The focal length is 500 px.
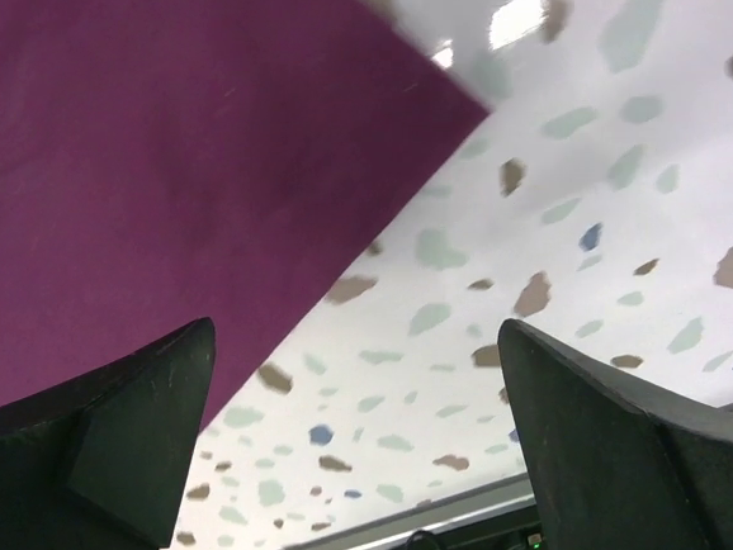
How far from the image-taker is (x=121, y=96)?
0.484 feet

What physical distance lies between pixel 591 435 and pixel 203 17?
0.139 m

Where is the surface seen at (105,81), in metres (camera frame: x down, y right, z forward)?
(-0.057, -0.077, 0.145)

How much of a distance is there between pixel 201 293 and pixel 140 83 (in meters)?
0.080

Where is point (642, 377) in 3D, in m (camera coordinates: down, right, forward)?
(0.046, 0.125, 0.225)

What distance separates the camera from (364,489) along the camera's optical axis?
0.915 feet

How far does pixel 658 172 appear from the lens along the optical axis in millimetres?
166

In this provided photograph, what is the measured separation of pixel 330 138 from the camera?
15.7cm

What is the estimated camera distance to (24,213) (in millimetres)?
171

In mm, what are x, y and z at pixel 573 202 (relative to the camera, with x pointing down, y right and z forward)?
(-25, 72, 172)

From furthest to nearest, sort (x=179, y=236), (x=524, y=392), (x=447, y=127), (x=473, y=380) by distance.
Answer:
(x=473, y=380)
(x=179, y=236)
(x=447, y=127)
(x=524, y=392)

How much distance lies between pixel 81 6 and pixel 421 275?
135 millimetres

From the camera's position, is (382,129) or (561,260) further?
(561,260)

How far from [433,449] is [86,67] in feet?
0.725

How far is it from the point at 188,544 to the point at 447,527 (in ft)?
0.540

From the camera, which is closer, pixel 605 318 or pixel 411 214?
pixel 411 214

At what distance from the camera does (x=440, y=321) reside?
204 mm

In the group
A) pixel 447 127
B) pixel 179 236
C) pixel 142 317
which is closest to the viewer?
pixel 447 127

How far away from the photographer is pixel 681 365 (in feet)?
0.727

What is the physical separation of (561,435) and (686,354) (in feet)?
0.490

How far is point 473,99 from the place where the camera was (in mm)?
151

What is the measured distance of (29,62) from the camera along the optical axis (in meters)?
0.142

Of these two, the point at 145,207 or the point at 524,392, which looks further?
the point at 145,207
